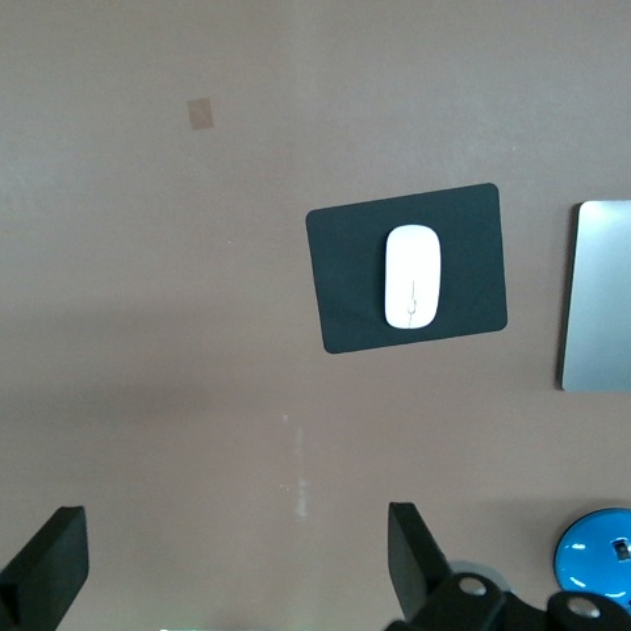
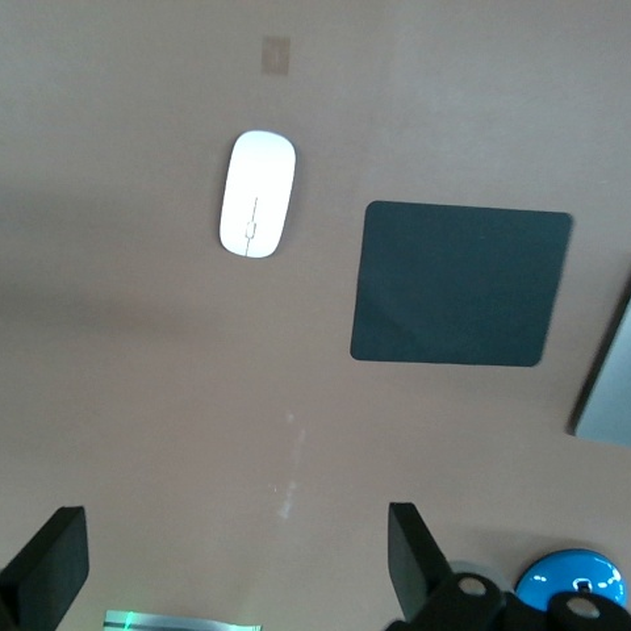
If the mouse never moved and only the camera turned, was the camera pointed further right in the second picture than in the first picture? Yes
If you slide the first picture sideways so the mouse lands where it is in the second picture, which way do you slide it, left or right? Left
